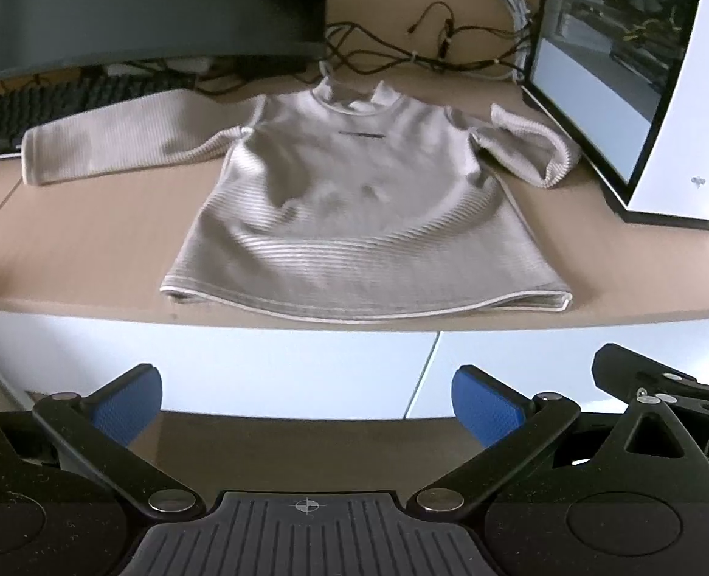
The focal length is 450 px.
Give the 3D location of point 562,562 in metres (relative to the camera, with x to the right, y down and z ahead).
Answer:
(0.027, 0.035, 0.046)

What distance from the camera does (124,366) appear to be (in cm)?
37.8

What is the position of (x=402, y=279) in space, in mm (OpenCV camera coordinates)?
(39, -7, 370)

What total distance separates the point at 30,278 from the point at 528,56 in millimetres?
800

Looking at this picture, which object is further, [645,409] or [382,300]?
[382,300]

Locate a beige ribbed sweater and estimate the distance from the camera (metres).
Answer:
(340, 197), 0.436 metres

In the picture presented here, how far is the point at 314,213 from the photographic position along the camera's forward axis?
0.414 m

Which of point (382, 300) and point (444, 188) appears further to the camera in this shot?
point (444, 188)

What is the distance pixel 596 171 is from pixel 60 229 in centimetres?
62.9

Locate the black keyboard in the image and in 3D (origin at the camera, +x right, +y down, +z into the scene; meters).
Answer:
(18,118), at (-0.448, -0.224, 0.459)

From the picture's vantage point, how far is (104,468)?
0.063 metres

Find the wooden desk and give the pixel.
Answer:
(73, 246)

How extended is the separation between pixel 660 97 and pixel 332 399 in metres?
0.469

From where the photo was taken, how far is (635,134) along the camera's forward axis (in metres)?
0.432

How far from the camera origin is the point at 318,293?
354mm

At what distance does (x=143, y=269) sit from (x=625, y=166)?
1.731 feet

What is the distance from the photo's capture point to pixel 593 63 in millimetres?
495

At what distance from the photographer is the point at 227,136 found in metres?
0.473

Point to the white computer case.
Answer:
[687,72]

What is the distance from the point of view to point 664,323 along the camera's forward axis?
392mm

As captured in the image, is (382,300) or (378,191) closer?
(382,300)
